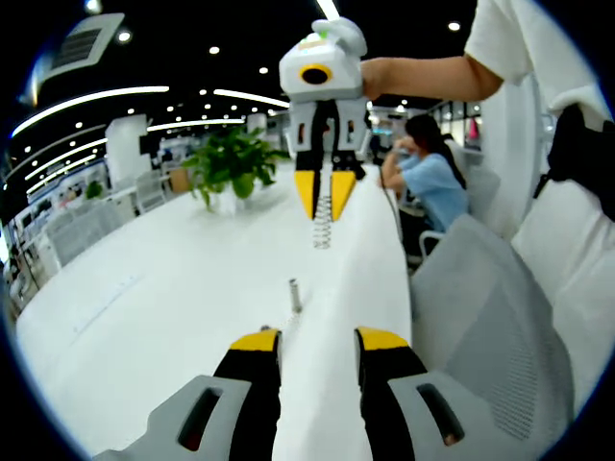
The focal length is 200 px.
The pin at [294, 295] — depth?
Looks like 0.283 meters.
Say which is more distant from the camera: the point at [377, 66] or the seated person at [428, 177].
The seated person at [428, 177] is the more distant one.
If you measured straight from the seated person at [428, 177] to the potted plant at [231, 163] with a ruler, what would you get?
That's roughly 0.823 meters.
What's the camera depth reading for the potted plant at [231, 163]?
I'd estimate 0.582 meters.
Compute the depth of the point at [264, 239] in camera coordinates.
I'd say 0.512 meters.
